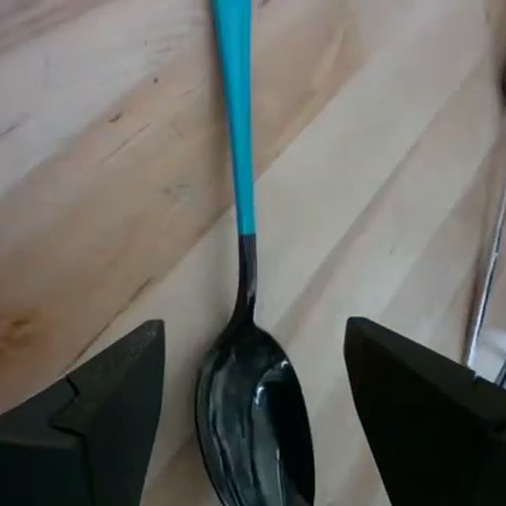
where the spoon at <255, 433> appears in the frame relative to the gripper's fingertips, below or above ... below
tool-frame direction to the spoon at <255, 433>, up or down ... down
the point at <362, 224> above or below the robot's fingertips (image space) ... above
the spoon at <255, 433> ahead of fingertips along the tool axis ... 0.6 centimeters
